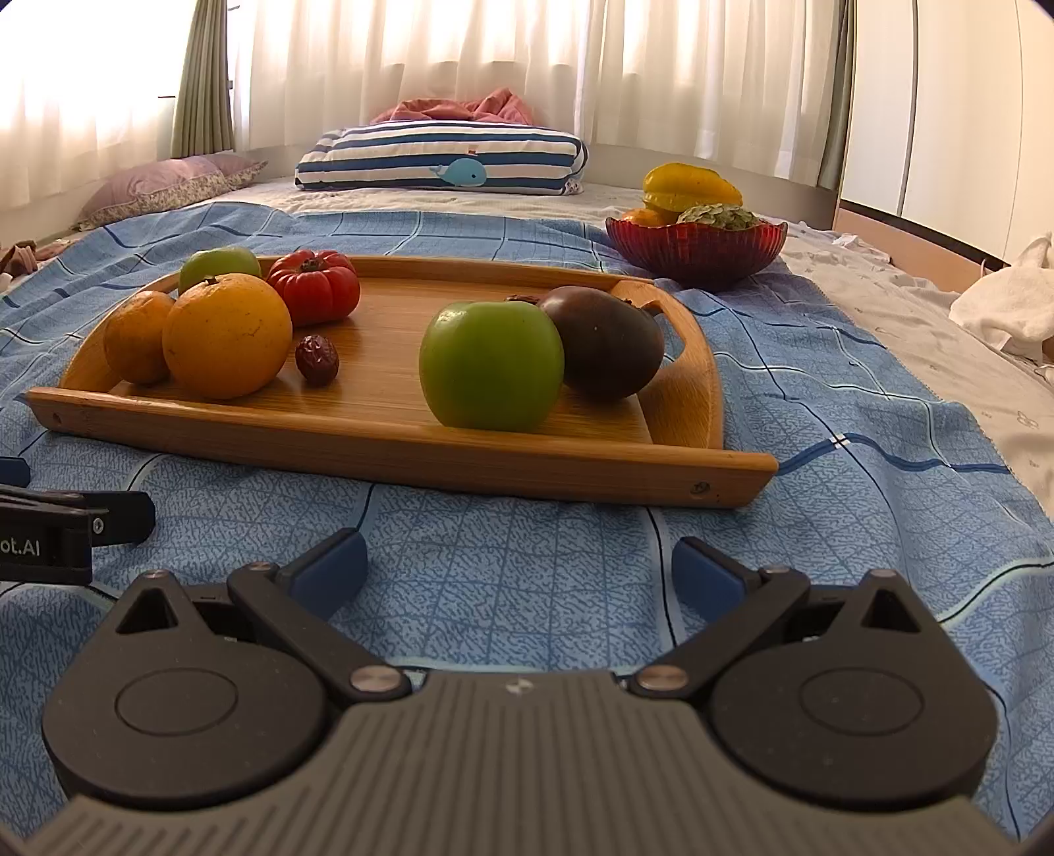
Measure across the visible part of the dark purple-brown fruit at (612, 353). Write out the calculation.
True size ≈ 5.3 cm
Edge pixels: (584, 287), (630, 395)
Size in the image = √((630 - 584)² + (395 - 287)²) = 117 px
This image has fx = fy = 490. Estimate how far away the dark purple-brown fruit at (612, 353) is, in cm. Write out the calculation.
Distance from the camera = focal length × true size / size in the image = 490 × 5.3 / 117 = 22.2 cm
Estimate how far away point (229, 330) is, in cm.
18.7
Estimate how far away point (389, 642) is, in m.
0.120
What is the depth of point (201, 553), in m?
0.137
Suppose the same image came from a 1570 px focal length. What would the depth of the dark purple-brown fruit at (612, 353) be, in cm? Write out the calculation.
Distance from the camera = focal length × true size / size in the image = 1570 × 5.3 / 117 = 71.1 cm
